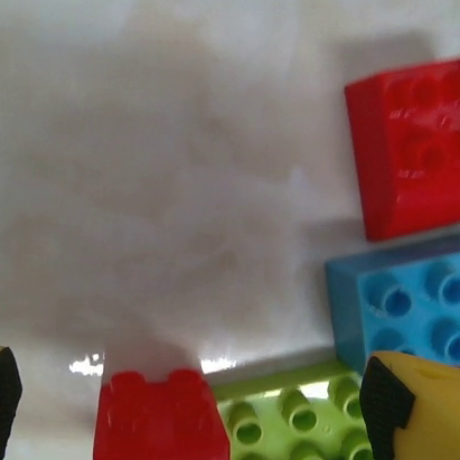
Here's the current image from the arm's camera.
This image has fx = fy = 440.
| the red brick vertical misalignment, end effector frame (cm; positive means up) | -2.6 |
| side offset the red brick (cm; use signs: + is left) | 0.7 |
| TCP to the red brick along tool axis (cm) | 0.5 |
